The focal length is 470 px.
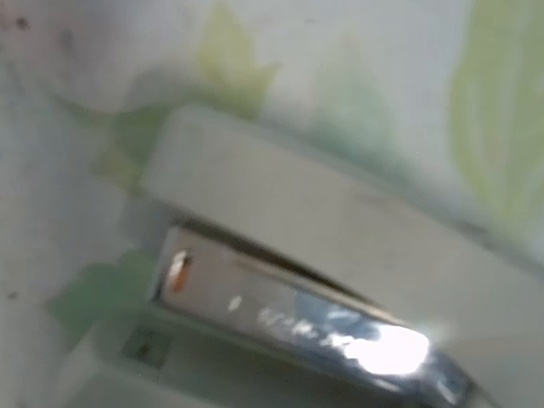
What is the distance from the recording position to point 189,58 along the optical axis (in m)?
0.092

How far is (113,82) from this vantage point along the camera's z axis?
0.091 meters

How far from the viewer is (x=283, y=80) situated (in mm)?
93

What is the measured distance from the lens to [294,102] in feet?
0.308

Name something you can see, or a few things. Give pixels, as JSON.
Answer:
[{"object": "grey stapler", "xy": [403, 359]}]

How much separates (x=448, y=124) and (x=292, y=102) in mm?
30

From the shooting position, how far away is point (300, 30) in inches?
3.66

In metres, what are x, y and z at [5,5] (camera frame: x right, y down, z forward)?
(-0.053, -0.037, 0.088)

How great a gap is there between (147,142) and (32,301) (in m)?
0.040

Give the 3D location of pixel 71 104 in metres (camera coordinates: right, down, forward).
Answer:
(-0.041, -0.019, 0.091)

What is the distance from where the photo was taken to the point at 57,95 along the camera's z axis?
9.0 cm

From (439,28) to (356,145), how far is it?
0.025 metres

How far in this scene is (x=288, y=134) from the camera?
94 mm

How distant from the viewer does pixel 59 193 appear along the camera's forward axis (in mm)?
92
